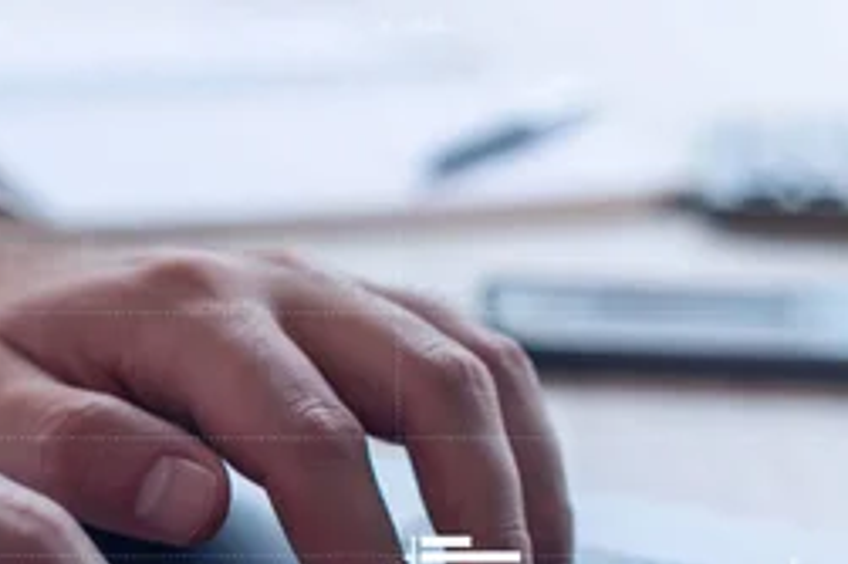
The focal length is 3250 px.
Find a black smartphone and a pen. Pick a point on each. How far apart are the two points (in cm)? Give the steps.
Black smartphone: pixel (761, 329), depth ≈ 94.0 cm
Pen: pixel (498, 143), depth ≈ 110.1 cm
Difference across the image ≈ 10.1 cm
Depth difference = 110.1 - 94.0 = 16.1 cm
Total distance = √(difference across the image² + depth difference²) = √(10.1² + 16.1²) = 19.0 cm
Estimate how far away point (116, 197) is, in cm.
102.8
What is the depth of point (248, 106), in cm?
113.8
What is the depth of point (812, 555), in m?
0.781
